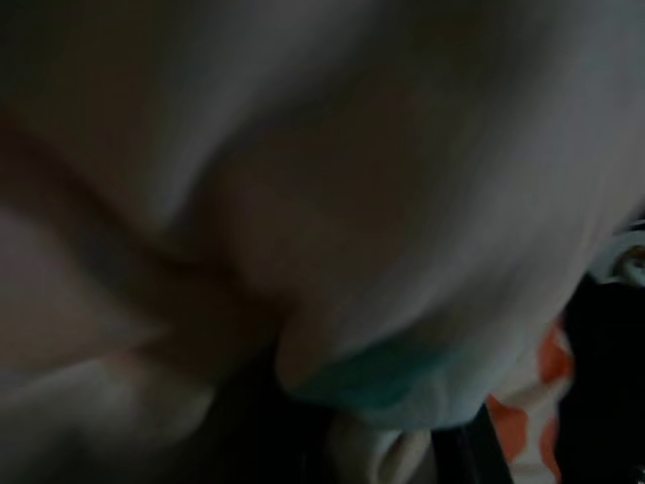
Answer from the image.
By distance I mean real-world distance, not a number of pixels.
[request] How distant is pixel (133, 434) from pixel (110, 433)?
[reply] 5 mm
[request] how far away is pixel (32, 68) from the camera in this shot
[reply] 74 mm
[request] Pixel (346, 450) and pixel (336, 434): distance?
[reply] 3 mm
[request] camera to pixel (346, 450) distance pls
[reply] 67 mm
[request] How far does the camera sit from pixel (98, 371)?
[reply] 71 mm
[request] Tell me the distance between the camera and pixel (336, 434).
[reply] 69 mm
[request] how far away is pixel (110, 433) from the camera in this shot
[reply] 73 mm
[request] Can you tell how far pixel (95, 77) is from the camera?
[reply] 71 mm
